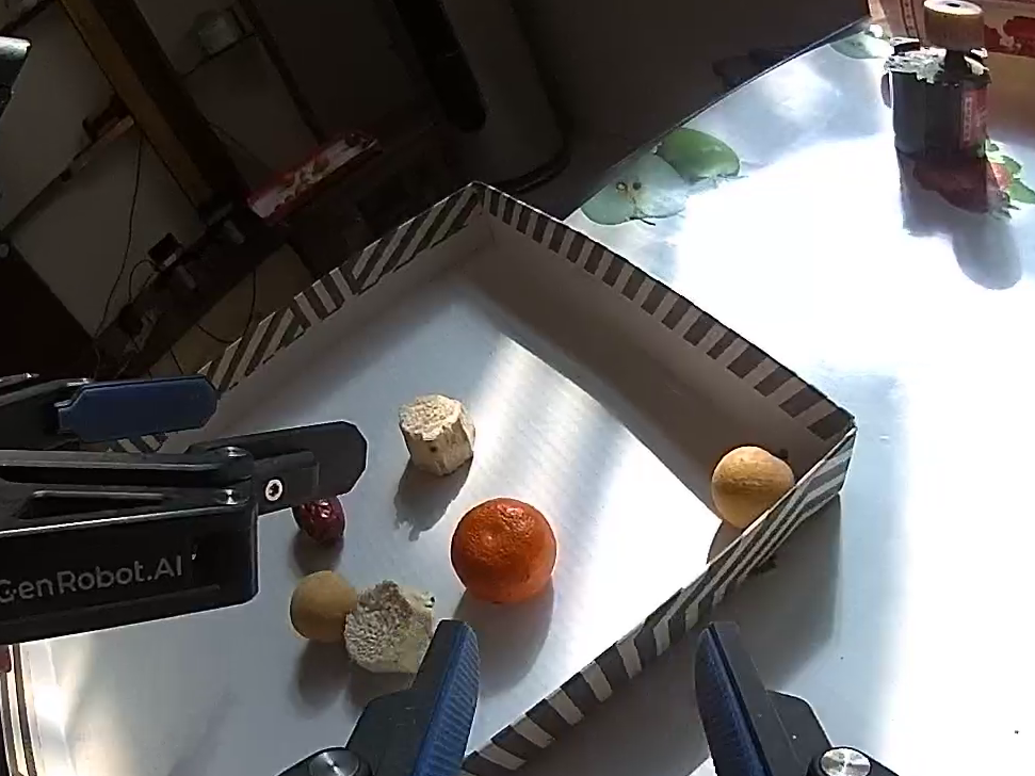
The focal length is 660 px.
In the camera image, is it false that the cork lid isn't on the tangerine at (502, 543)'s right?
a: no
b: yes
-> b
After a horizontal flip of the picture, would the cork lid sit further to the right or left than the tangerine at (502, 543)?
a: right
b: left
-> b
